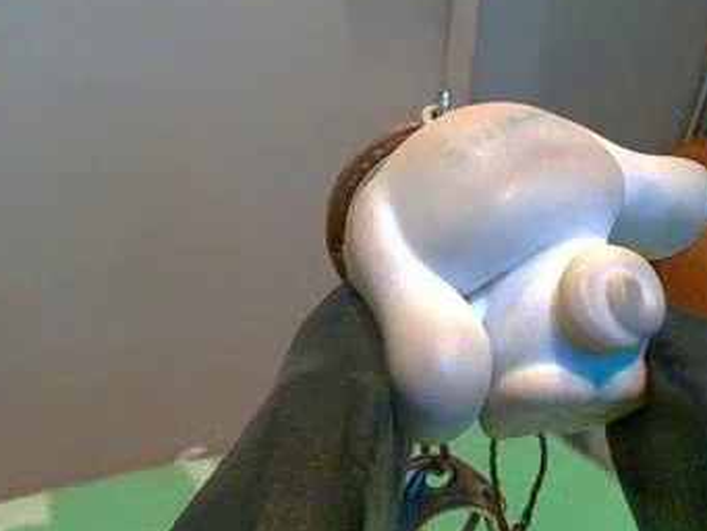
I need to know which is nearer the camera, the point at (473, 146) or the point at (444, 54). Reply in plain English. Between the point at (473, 146) and the point at (444, 54), the one more in the foreground is the point at (473, 146).
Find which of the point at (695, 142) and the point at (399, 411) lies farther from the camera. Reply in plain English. Comparing how far the point at (695, 142) and the point at (399, 411) are from the camera, the farther is the point at (695, 142).
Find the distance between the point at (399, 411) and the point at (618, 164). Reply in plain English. The vector from the point at (399, 411) to the point at (618, 164) has a length of 3.9 cm.
